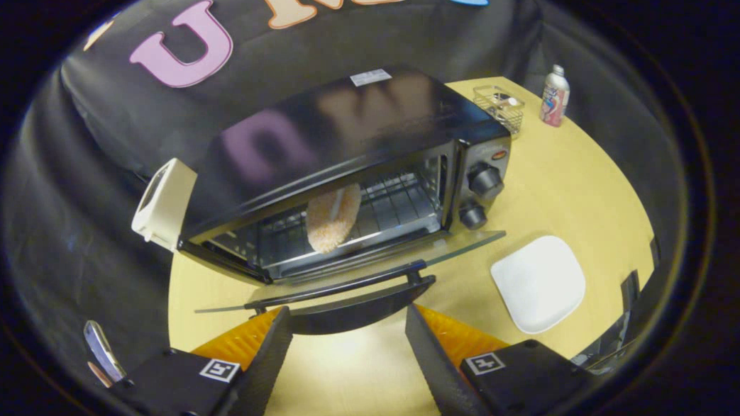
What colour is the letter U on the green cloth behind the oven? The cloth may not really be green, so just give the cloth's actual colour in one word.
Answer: Black
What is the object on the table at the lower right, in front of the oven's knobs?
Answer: It is a white dish with rounded corners.
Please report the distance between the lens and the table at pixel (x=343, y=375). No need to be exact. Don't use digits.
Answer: two hundred twenty-three millimetres
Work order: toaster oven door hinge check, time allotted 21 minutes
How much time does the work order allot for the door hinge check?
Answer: The work order allots 21 minutes.
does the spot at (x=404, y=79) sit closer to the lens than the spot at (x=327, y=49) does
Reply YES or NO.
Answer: YES
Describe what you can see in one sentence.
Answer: A black toaster oven with its door open stands on a light wooden table, with a brownish item on the rack inside, a white dish and a bottle nearby, and dark fabric behind.
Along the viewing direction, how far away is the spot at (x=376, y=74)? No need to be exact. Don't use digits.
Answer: two hundred sixty-seven millimetres
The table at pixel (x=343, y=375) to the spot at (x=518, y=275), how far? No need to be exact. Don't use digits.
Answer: two hundred seventy-eight millimetres
